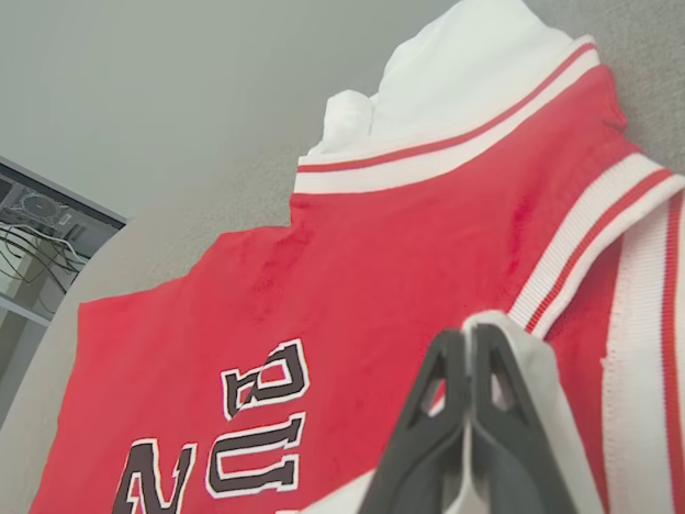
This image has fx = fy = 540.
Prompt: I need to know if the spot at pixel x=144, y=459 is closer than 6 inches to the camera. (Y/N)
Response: N.

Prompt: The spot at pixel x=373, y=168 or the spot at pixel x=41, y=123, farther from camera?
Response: The spot at pixel x=41, y=123.

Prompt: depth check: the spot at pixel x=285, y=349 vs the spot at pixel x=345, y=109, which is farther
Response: The spot at pixel x=345, y=109.

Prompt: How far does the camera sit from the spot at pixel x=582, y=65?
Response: 6.8 inches.

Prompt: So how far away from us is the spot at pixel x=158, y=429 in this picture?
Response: 11.3 inches.

